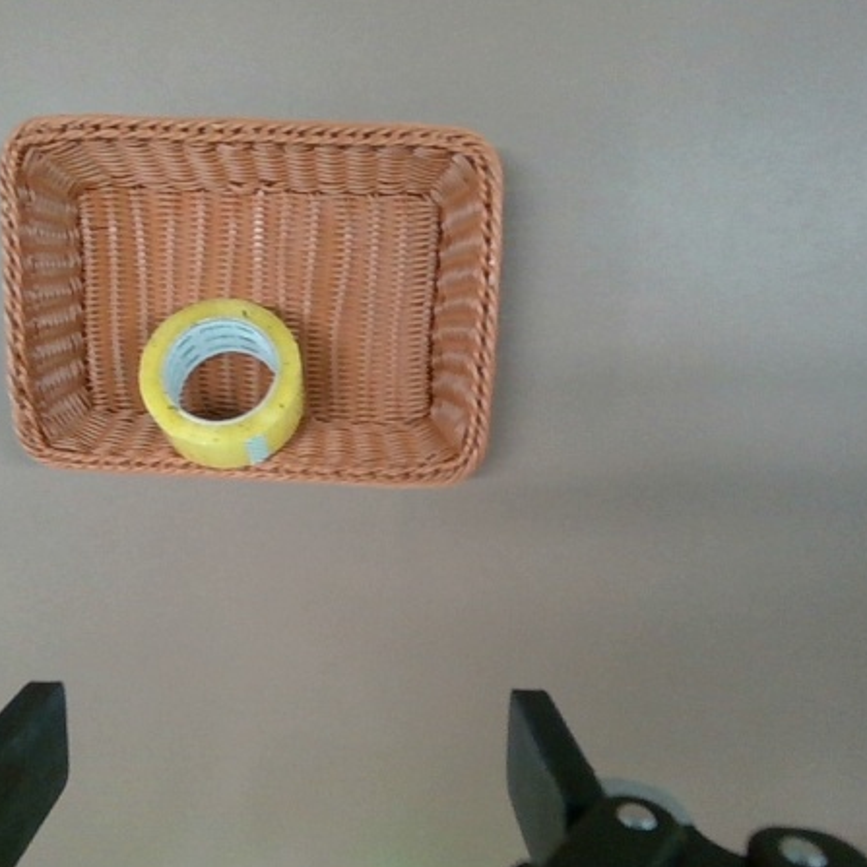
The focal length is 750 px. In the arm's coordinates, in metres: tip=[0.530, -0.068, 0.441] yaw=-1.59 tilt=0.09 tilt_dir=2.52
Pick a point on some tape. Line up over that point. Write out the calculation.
Tape: pixel (206, 330)
Spot straight below the gripper: (348, 442)
Offset right in the image ≈ -0.102 m
Offset up in the image ≈ 0.087 m
Image right, in the arm's axes = (cos(yaw), sin(yaw)) = (cos(-1.59), sin(-1.59)) = (-0.019, -1.000)
Image up, in the arm's axes = (-sin(yaw), cos(yaw)) = (1.000, -0.019)
Move = offset right × image right + offset up × image up = -0.102 × (-0.019, -1.000) + 0.087 × (1.000, -0.019) = (0.089, 0.100) m
New position = tip + move = (0.530, -0.068) + (0.089, 0.100) = (0.619, 0.032) m
Distance to move = √(0.089² + 0.100²) = 0.134 m
Lined up before the move (within 0.02 m)? 0.134 ≥ 0.02, so no
